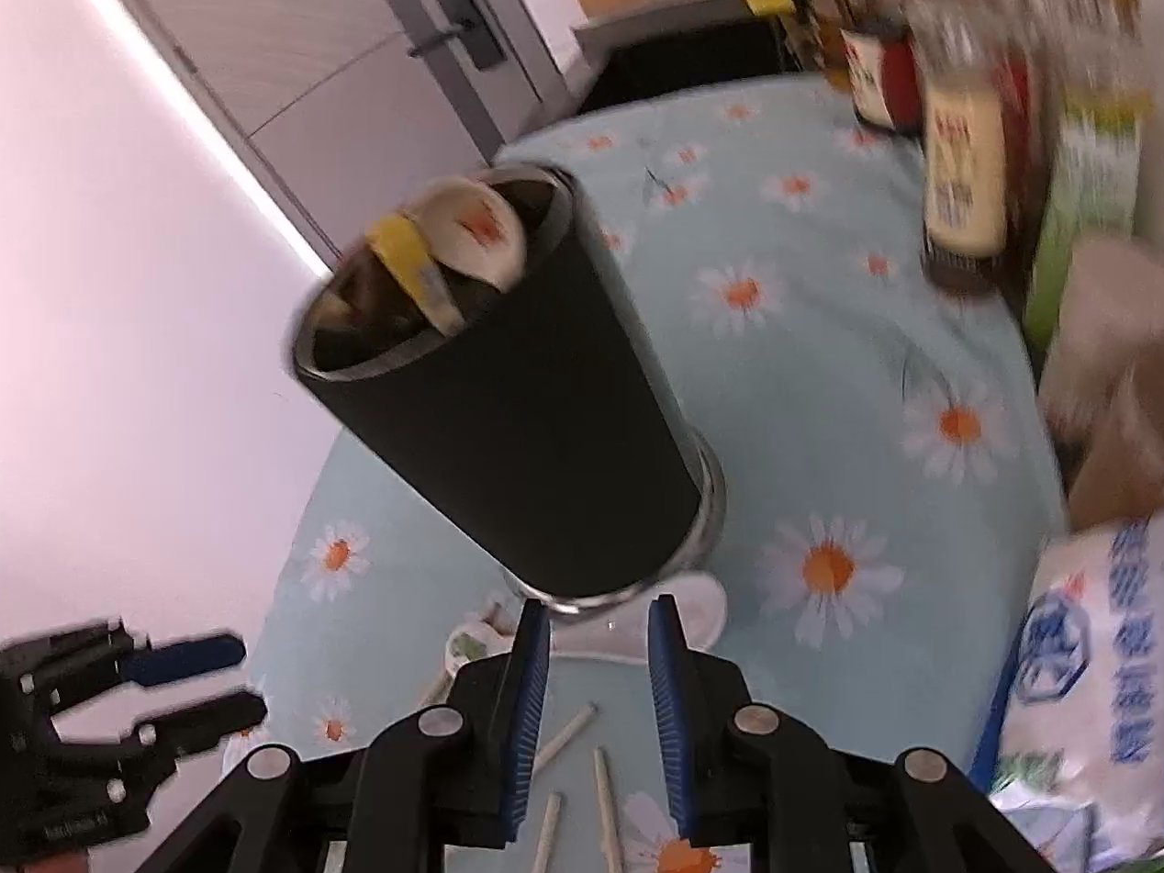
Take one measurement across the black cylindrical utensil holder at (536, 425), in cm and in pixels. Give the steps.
Physical size ≈ 9.0 cm
Edge pixels: (416, 488), (640, 324)
Size in pixels = √((640 - 416)² + (488 - 324)²) = 278 px
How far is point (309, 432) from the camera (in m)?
1.573
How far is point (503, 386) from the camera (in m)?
0.142
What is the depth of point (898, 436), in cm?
23.8
